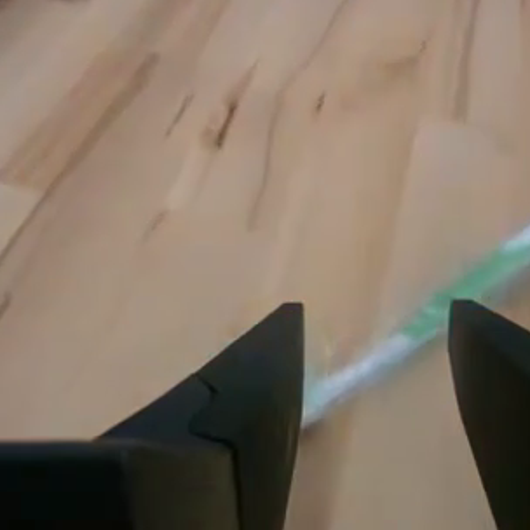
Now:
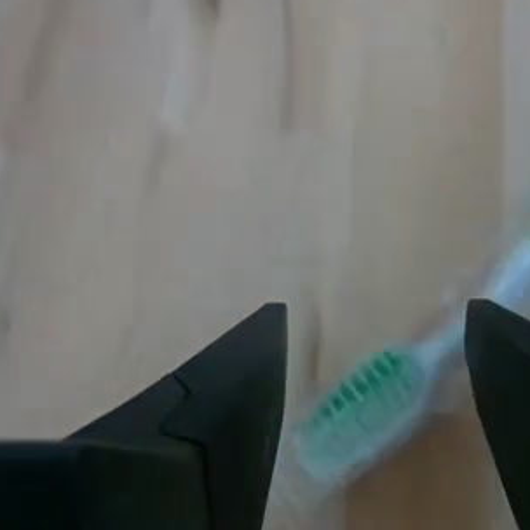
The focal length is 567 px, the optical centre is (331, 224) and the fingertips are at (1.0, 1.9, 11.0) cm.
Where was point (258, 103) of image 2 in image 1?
[235, 209]
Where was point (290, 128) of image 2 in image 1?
[252, 228]
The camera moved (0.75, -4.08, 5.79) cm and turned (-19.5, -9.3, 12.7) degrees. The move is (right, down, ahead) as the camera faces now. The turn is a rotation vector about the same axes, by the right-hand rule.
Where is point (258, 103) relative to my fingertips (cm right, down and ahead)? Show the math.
Same point in image 1: (235, 209)
Lens distortion: small
Corrected for the turn = (235, 209) rotated by (19.5, 9.3, -12.7) degrees = (302, 22)
Parallax in y = 22 - 103 = -81 px
Pixels from centre = 22 - 224 = -202 px
Depth = (focal length · move down - pixels from centre · move ahead) / parallax = (567 · (-4.08) - (-202) · 5.79) / (-81) = (-2313.36 - (-1169.58)) / (-81) = -1143.78 / (-81) = 14.1 cm
Right of the camera = (x - centre x) · depth / focal length = (258 - 331) · 14.1 / 567 = -1.8 cm
Down from the camera = (y - centre y) · depth / focal length = (103 - 224) · 14.1 / 567 = -3.0 cm
From the fingertips = (right, down, depth) - fingertips = (-1.8, -3.0, 14.1) - (1.0, 1.9, 11.0) = (-2.8, -4.9, 3.1) cm
Would closing now pinch that exact spot? no
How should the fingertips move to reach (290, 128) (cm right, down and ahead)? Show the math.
Same point in image 1: (252, 228)
Lens distortion: small
Corrected for the turn = (252, 228) rotated by (19.5, 9.3, -12.7) degrees = (324, 38)
Parallax in y = 38 - 128 = -90 px
Pixels from centre = 38 - 224 = -186 px
Depth = (focal length · move down - pixels from centre · move ahead) / parallax = (567 · (-4.08) - (-186) · 5.79) / (-90) = (-2313.36 - (-1076.94)) / (-90) = -1236.42 / (-90) = 13.7 cm
Right of the camera = (x - centre x) · depth / focal length = (290 - 331) · 13.7 / 567 = -1.0 cm
Down from the camera = (y - centre y) · depth / focal length = (128 - 224) · 13.7 / 567 = -2.3 cm
From the fingertips = (right, down, depth) - fingertips = (-1.0, -2.3, 13.7) - (1.0, 1.9, 11.0) = (-2.0, -4.2, 2.7) cm
Would closing now pinch that exact spot? no
